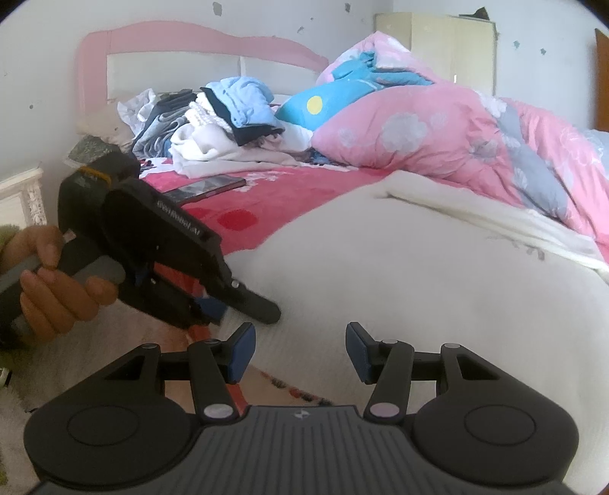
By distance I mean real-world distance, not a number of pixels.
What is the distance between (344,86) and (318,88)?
0.279ft

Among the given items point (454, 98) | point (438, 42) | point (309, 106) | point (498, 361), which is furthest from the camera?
point (438, 42)

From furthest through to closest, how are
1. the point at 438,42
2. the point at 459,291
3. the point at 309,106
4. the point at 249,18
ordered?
the point at 438,42, the point at 249,18, the point at 309,106, the point at 459,291

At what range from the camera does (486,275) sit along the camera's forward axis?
0.743ft

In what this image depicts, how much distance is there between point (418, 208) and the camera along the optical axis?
1.270 feet

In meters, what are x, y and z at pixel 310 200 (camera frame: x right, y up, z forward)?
(0.012, 0.085, 0.393)

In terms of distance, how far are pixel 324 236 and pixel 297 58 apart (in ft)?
5.097

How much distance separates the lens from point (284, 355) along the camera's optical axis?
182 mm

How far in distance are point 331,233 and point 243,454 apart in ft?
0.816

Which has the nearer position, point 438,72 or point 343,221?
point 343,221

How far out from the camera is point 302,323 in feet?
0.625

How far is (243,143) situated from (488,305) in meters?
0.488

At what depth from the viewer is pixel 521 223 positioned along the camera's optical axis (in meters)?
0.341

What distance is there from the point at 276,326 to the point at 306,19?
189.8 cm

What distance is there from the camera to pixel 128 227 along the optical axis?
158 mm

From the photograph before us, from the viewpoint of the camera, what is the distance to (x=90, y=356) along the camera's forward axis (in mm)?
188

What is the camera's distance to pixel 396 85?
2.076ft

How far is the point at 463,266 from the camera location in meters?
0.238

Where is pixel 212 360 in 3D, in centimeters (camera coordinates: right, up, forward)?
(-2.7, -2.9, 8.0)

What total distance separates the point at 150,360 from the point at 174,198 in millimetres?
358

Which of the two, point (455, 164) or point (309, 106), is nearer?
point (455, 164)

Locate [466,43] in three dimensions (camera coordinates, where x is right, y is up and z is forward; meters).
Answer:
(1.221, 1.633, 1.405)

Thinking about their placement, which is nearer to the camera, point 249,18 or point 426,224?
point 426,224
